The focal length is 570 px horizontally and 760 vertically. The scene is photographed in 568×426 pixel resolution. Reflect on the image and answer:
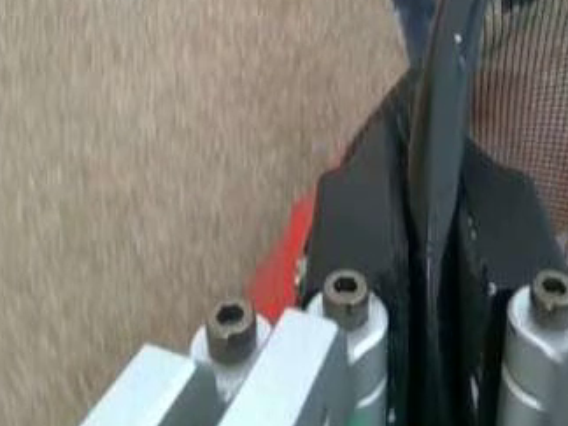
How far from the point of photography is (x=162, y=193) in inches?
13.57

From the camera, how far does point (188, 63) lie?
1.174ft

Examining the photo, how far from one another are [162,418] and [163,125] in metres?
0.28

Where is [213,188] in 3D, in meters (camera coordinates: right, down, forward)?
(-0.041, -0.012, 0.353)

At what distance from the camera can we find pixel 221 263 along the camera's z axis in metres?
0.35

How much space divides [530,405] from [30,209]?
0.29m

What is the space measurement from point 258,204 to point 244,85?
2.29 inches

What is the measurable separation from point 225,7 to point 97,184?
0.374 ft

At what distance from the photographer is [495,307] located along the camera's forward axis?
8.9cm

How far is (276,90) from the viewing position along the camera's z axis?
1.217ft

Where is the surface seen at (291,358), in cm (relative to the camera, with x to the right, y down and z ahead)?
(0.1, 1.4, 7.8)

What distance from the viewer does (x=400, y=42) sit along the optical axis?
399 millimetres

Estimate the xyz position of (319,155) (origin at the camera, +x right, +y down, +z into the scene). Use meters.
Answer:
(0.025, -0.029, 0.375)

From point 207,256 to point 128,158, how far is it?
0.06 m

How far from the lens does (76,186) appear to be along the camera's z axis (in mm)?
332

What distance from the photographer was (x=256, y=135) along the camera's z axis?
14.35 inches

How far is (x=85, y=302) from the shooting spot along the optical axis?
1.069 ft

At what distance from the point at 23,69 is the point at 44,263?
0.08 meters
